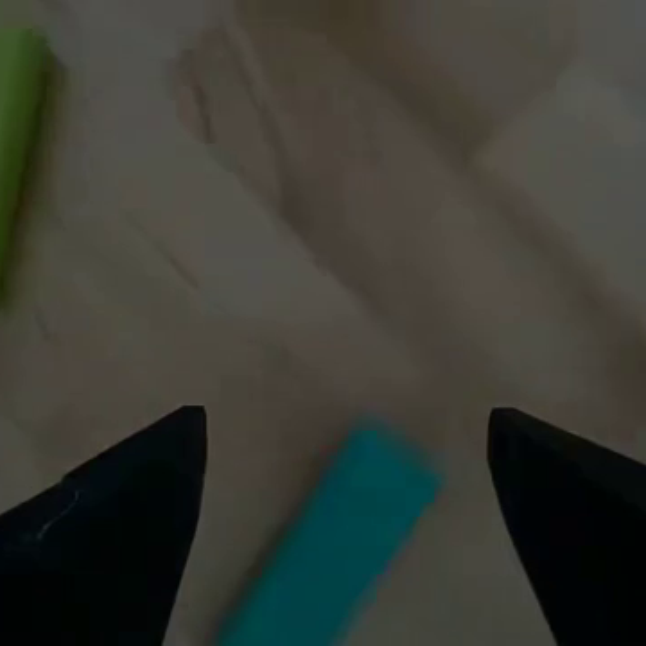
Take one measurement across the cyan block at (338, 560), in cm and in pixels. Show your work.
Real span ≈ 2.6 cm
Edges: (287, 526), (373, 584)
Span in the image = √((373 - 287)² + (584 - 526)²) = 104 px
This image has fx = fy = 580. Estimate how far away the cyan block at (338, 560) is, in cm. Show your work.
Depth = focal length × real span / span in the image = 580 × 2.6 / 104 = 14.5 cm
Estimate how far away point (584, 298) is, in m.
0.156
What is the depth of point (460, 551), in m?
0.155
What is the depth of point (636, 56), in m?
0.157
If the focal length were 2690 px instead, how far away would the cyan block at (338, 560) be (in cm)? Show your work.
Depth = focal length × real span / span in the image = 2690 × 2.6 / 104 = 67.2 cm
